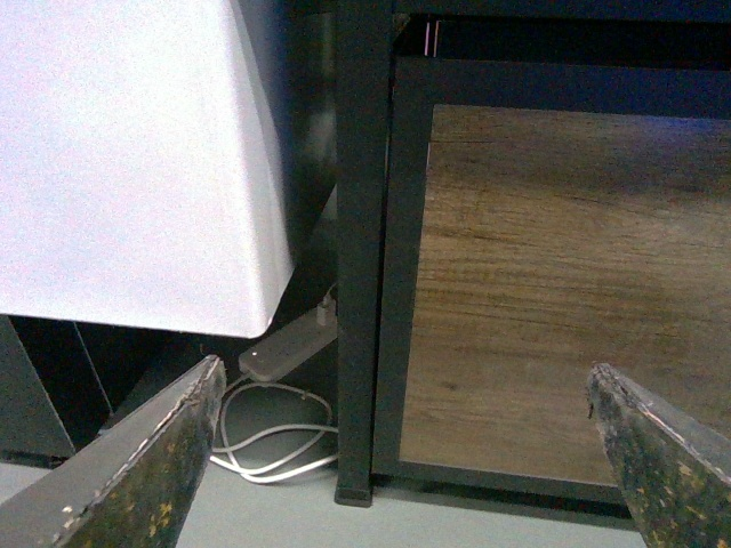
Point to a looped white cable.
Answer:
(275, 438)

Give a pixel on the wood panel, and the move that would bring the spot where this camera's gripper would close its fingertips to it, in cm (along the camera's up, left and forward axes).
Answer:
[571,252], offset (4.2, -15.8, 26.5)

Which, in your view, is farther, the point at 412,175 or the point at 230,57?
the point at 412,175

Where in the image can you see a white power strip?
[287, 344]

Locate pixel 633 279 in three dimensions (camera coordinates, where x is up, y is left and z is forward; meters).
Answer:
(0.000, -0.222, 0.373)

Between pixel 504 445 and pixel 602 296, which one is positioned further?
pixel 504 445

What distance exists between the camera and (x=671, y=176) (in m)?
0.326

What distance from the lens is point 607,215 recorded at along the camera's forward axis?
346mm

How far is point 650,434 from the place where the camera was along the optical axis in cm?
8.0

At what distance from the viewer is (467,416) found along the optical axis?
49.6 cm

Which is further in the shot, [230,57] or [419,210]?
[419,210]

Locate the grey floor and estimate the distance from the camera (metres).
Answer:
(344,526), 0.583 metres

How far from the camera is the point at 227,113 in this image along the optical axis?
0.889ft

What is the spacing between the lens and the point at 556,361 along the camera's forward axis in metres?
0.429

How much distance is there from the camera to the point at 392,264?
388 mm

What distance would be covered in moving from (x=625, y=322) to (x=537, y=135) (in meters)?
0.191

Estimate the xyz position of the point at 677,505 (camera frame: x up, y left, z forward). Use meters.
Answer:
(-0.038, -0.052, 0.075)

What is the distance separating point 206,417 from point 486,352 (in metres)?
0.379

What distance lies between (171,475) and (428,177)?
0.300 m

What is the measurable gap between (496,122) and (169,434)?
305mm

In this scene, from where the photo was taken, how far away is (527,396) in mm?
462

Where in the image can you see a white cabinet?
(127, 160)
